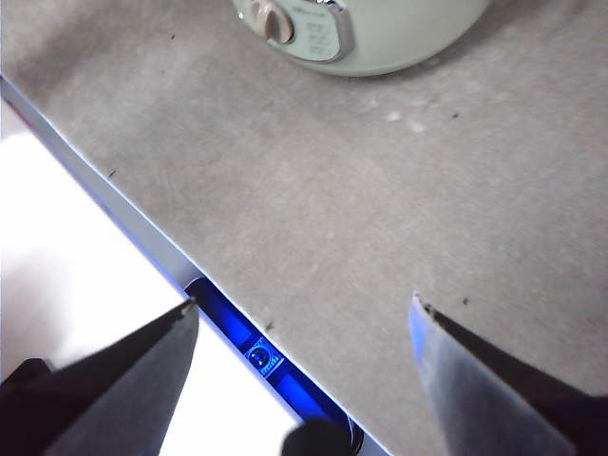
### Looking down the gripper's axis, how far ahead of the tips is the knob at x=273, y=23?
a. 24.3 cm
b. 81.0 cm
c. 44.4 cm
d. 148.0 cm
a

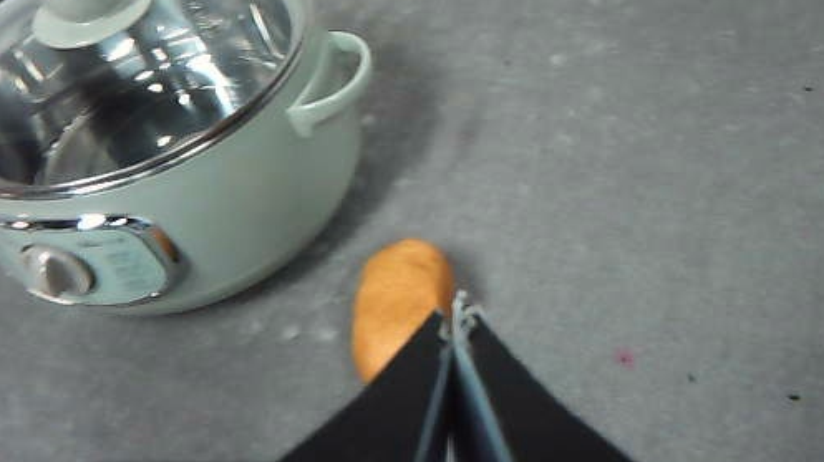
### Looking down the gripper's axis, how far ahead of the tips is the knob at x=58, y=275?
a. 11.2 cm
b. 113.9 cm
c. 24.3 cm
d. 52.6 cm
c

